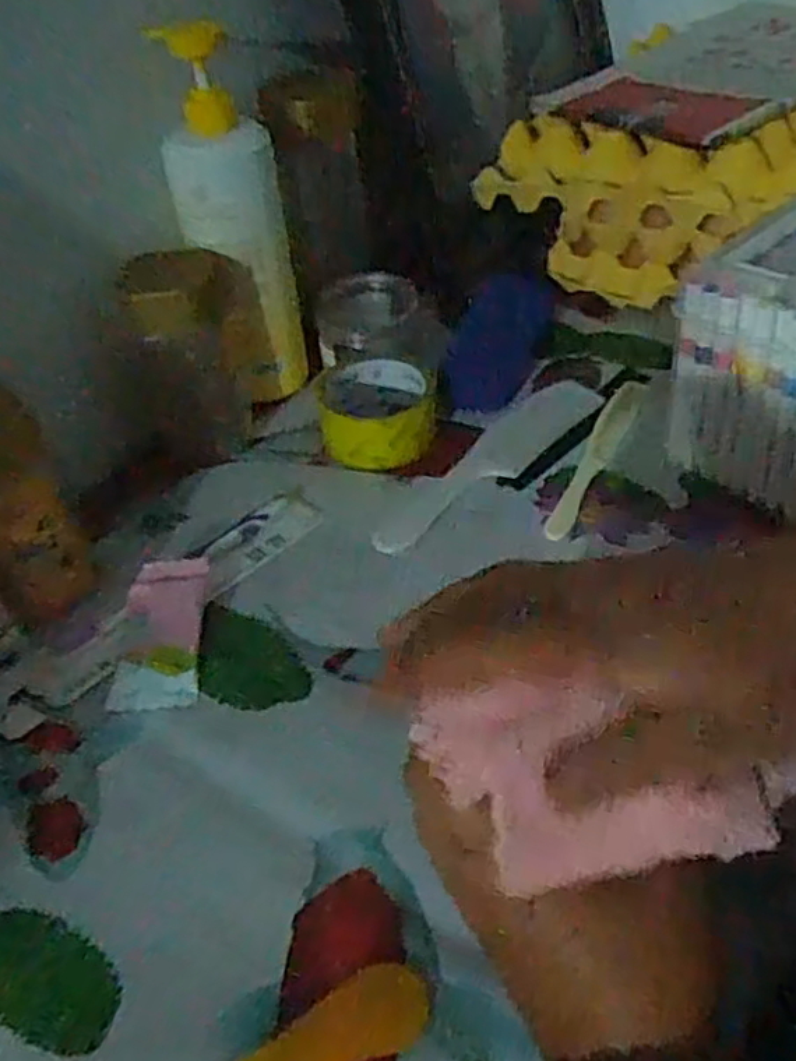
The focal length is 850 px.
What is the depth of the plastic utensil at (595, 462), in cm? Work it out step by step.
Edges: (635, 380), (554, 542)
Physical size ≈ 13.2 cm
Apparent size = √((635 - 554)² + (542 - 380)²) = 181 px
Distance = focal length · physical size / apparent size = 850 · 13.2 / 181 = 62.0 cm
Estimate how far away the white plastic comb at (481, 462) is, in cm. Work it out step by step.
Edges: (377, 551), (584, 386)
Physical size ≈ 19.3 cm
Apparent size = √((584 - 377)² + (551 - 386)²) = 265 px
Distance = focal length · physical size / apparent size = 850 · 19.3 / 265 = 61.9 cm
